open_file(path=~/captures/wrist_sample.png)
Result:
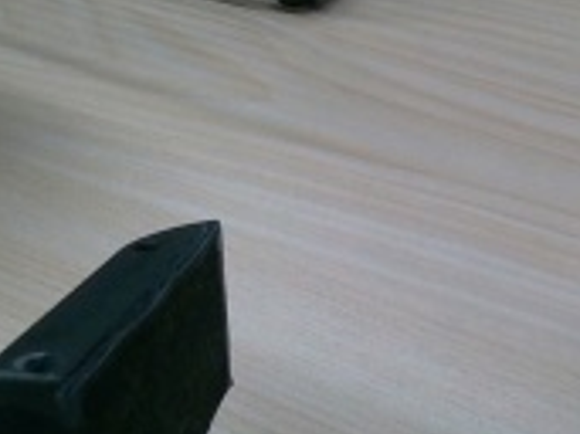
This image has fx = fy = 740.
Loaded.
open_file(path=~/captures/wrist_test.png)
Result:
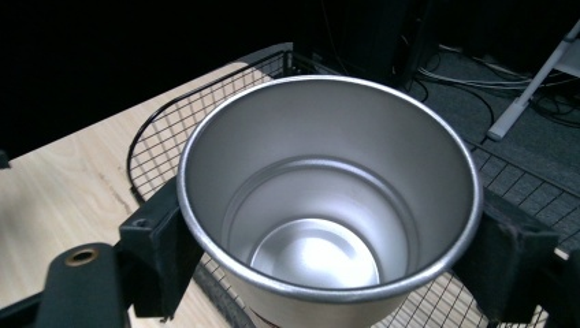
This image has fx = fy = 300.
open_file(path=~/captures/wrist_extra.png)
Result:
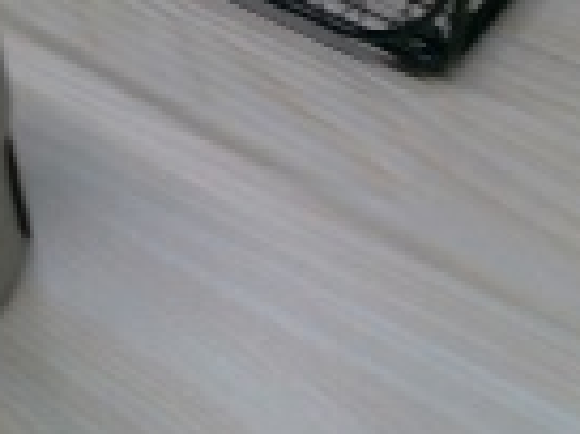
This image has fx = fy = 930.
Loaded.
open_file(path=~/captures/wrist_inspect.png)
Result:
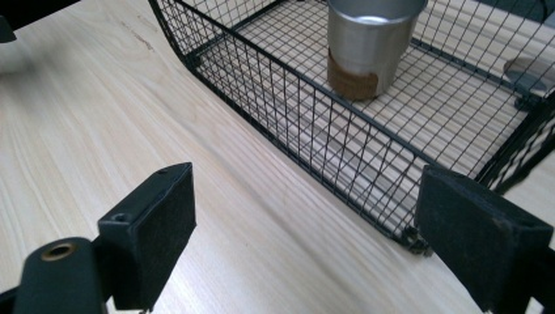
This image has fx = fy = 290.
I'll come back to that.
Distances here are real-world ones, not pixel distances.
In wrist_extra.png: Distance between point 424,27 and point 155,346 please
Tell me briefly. The distance separating point 424,27 and point 155,346 is roughly 12.3 cm.
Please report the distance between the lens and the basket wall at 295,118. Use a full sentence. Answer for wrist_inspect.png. The distance from the camera to the basket wall at 295,118 is 28.3 cm.
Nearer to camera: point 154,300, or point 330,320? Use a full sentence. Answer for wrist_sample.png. Checking point 154,300 against point 330,320, the one with less depth is point 154,300.
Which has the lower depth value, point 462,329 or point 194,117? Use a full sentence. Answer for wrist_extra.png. Of point 194,117 and point 462,329, the one nearer the lens is point 462,329.
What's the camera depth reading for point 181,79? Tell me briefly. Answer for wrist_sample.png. The camera depth at point 181,79 is 23.6 cm.
